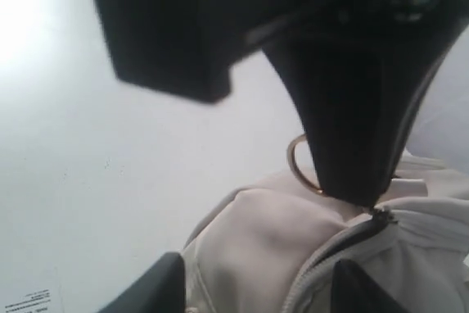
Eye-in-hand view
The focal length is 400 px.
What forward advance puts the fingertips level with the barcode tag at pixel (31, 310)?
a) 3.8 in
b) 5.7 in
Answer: b
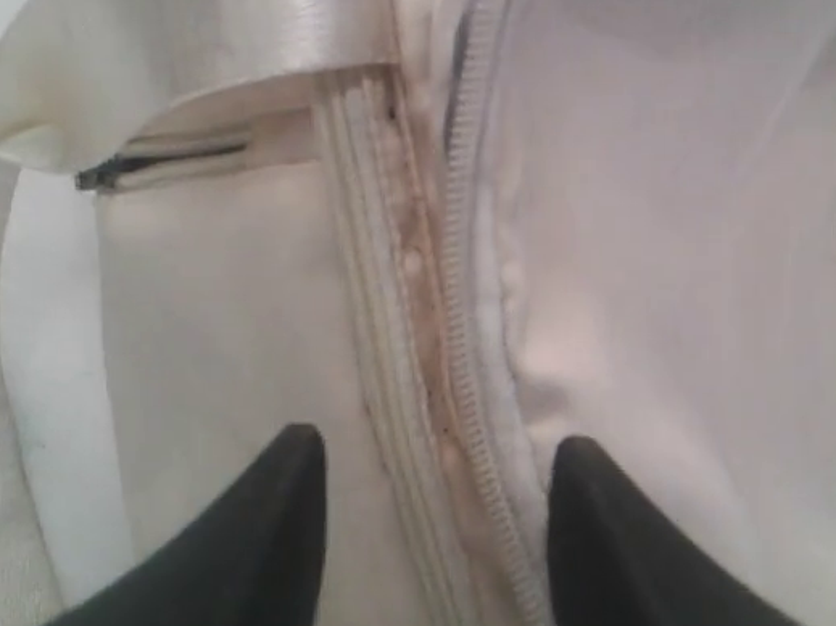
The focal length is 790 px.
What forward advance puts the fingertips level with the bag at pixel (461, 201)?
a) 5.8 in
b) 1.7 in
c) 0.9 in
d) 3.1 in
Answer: b
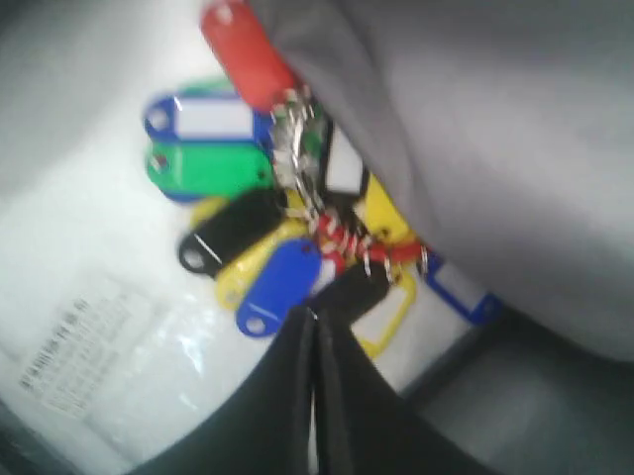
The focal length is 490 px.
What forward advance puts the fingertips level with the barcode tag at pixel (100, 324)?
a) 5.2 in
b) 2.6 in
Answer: b
